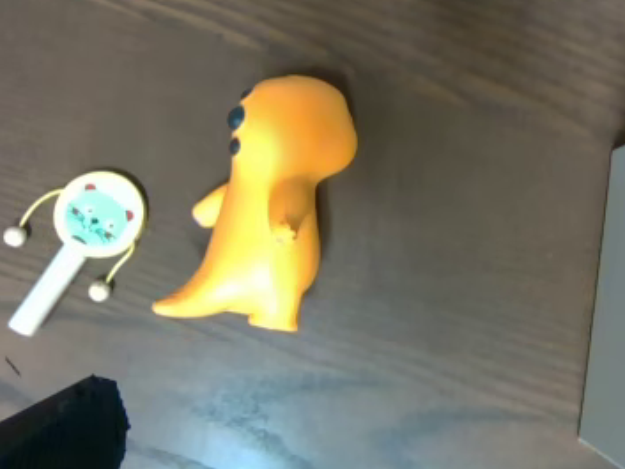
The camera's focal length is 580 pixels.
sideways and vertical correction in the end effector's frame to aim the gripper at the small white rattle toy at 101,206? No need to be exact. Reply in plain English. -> It's 7 inches left and 3 inches down.
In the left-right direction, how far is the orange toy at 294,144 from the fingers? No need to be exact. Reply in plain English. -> Probably 2 inches left.
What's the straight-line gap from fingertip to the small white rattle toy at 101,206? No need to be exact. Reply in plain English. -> Looks like 12 inches.
